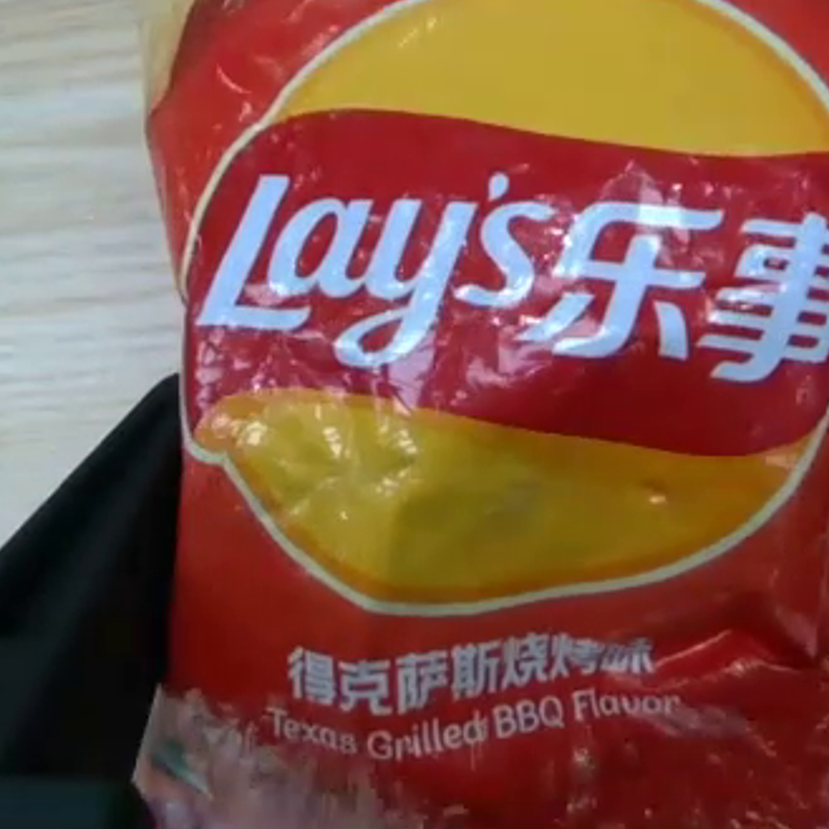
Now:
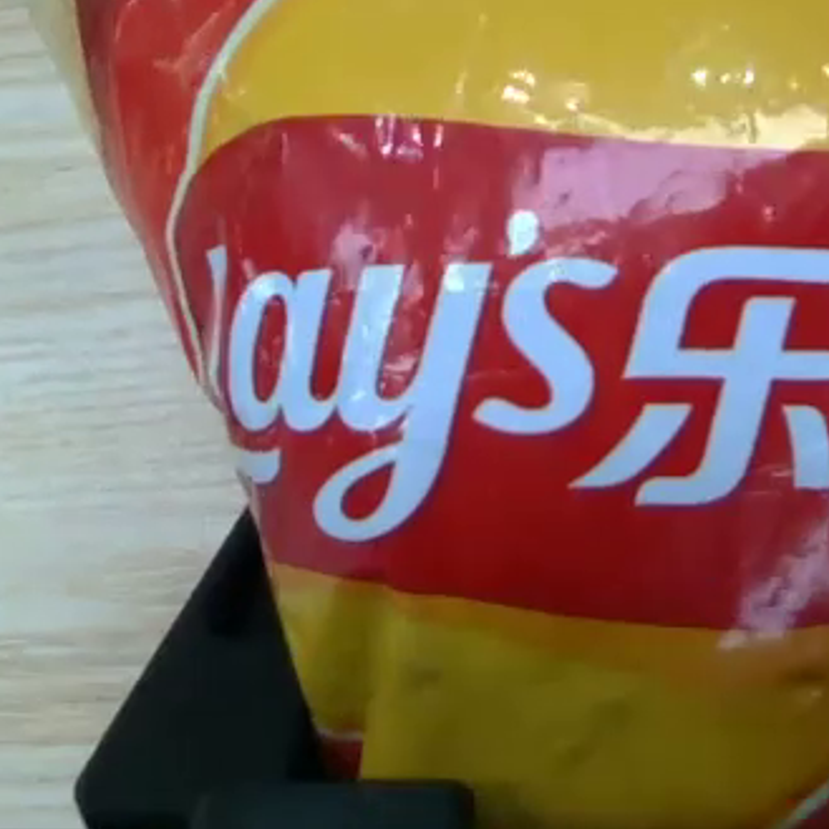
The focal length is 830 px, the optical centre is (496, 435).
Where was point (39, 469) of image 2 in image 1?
[6, 466]
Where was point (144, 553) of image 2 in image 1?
hidden
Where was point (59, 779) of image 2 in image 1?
hidden
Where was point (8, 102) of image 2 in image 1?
out of view
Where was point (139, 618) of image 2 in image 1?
hidden
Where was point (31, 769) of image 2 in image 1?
out of view
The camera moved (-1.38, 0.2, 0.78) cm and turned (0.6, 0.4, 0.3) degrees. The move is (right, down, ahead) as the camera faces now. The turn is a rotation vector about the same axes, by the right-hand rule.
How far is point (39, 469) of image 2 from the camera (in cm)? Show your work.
Match in image 1: (6, 466)
Lens distortion: small
Corrected for the turn = (6, 466) rotated by (-0.6, -0.4, -0.3) degrees = (-2, 477)
Parallax in x = -2 - 39 = -41 px
Pixels from centre = -2 - 496 = -498 px
Depth = (focal length · move right - pixels from centre · move ahead) / parallax = (830 · (-1.38) - (-498) · 0.78) / (-41) = (-1145.4 - (-388.44)) / (-41) = -756.96 / (-41) = 18.5 cm
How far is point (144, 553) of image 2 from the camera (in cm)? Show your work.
Match in image 1: hidden, so can't triangulate
Depth ≈ 17.8 cm
